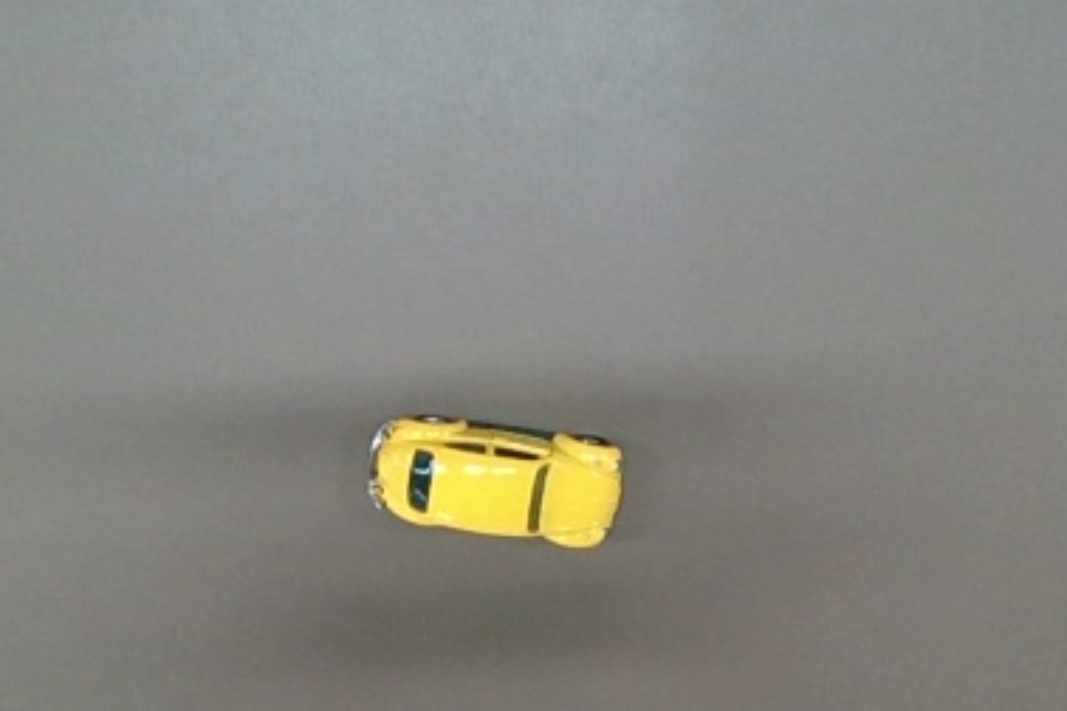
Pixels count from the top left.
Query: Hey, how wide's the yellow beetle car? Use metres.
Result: 0.047 metres
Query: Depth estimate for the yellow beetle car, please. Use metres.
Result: 0.454 metres
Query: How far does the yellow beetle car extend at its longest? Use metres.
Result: 0.107 metres
